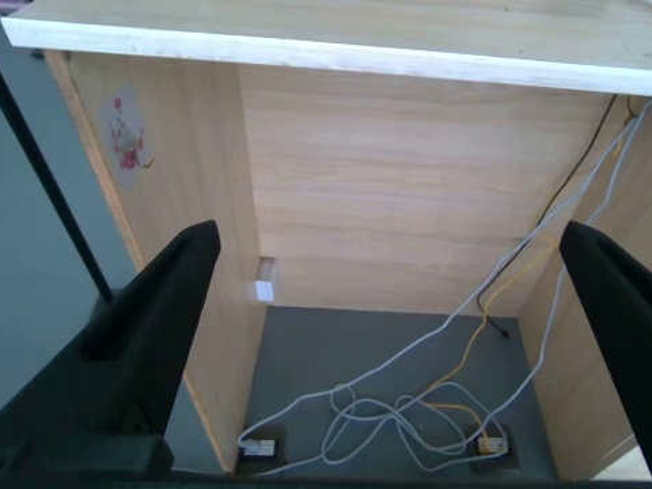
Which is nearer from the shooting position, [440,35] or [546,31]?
[440,35]

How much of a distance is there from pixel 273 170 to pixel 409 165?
0.960 feet

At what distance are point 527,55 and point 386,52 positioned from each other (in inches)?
3.20

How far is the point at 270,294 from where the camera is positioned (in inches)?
46.11

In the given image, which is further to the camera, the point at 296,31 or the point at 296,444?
the point at 296,444

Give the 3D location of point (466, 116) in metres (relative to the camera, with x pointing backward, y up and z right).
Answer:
(-0.891, 0.248, 0.276)

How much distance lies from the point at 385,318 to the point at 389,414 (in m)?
0.282

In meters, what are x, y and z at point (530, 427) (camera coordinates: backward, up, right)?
(-1.126, -0.468, 0.521)

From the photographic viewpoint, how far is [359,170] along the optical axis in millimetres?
998

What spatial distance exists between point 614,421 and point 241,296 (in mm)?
797

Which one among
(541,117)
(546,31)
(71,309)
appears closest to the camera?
(546,31)

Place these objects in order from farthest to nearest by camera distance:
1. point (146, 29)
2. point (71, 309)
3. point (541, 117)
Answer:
point (71, 309) > point (541, 117) > point (146, 29)

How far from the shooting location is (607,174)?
91.4cm

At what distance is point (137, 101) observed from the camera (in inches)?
18.06

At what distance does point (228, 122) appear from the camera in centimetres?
82.1

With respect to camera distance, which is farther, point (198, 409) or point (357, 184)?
point (357, 184)

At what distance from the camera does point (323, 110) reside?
2.972 feet

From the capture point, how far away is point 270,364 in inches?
48.49

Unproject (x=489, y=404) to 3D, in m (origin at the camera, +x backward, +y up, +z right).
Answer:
(-1.159, -0.419, 0.427)

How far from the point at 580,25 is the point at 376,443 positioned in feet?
3.273

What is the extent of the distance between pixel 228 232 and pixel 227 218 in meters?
0.030

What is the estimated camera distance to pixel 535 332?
3.940 ft

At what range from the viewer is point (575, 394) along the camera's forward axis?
100.2 cm
